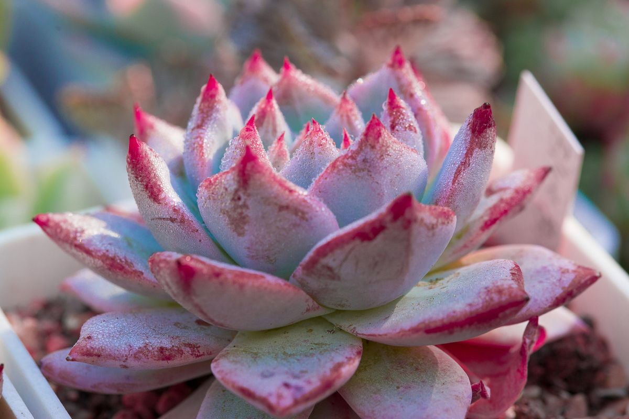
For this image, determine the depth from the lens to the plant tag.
19 centimeters.
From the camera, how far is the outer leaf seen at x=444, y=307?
13 centimeters.
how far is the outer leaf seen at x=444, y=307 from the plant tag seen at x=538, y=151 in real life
7 centimeters.
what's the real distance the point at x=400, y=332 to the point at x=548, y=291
3 centimeters.
